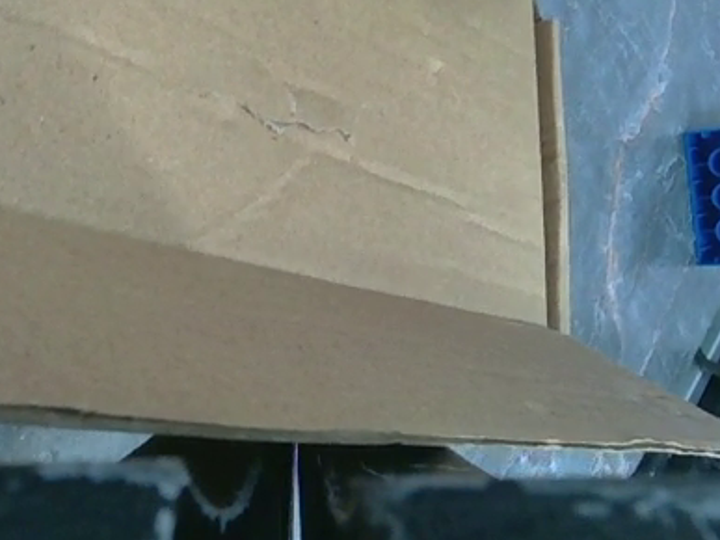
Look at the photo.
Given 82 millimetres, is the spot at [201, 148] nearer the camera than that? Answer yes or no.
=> No
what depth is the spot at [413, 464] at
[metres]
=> 0.078 metres
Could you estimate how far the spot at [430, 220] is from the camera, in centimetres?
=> 16.4 centimetres
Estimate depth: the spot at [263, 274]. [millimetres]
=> 126 millimetres
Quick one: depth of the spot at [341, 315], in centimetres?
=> 12.1 centimetres
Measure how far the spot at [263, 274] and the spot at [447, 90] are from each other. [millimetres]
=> 68 millimetres
